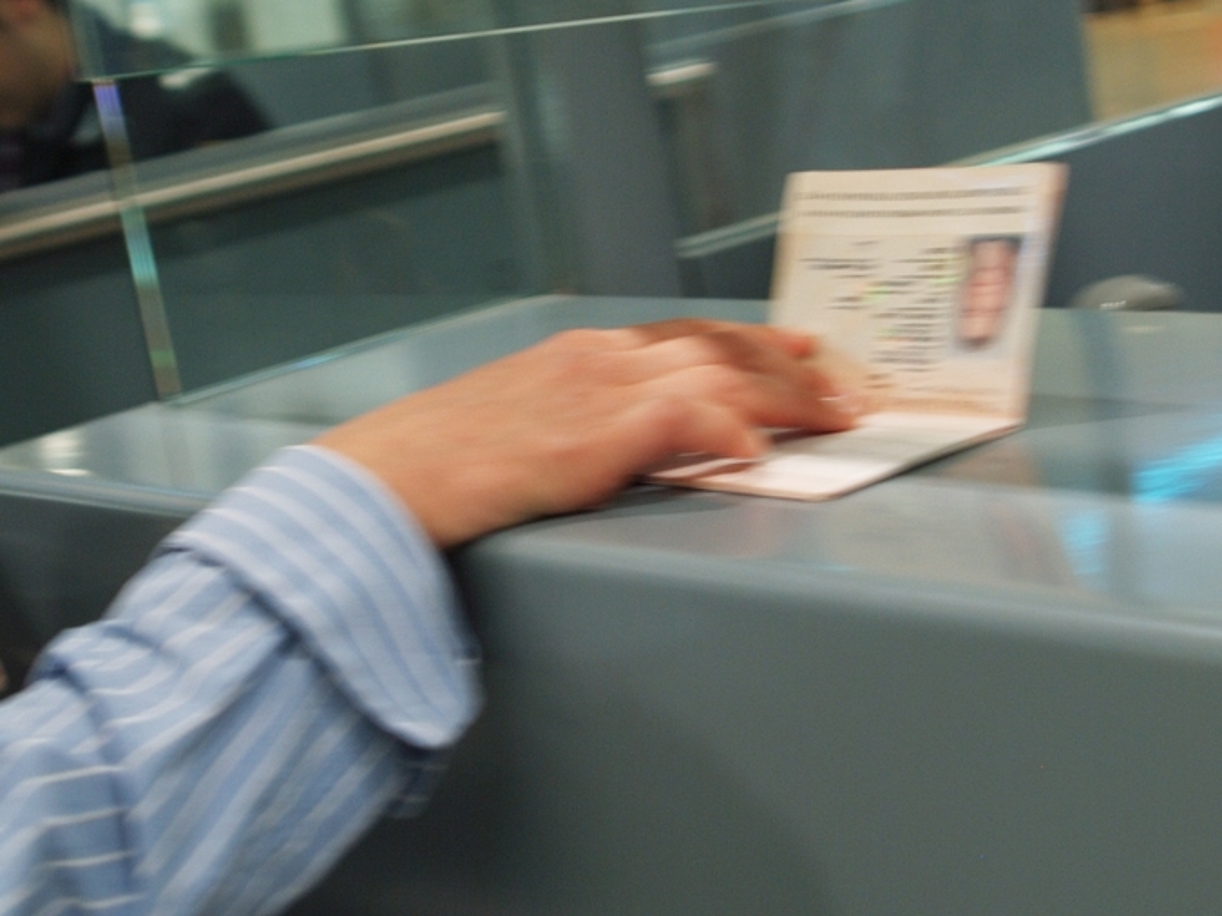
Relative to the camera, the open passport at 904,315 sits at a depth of 115 centimeters.
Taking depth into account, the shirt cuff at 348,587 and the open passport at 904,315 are 25 centimeters apart.
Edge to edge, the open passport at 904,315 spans 12 centimeters.
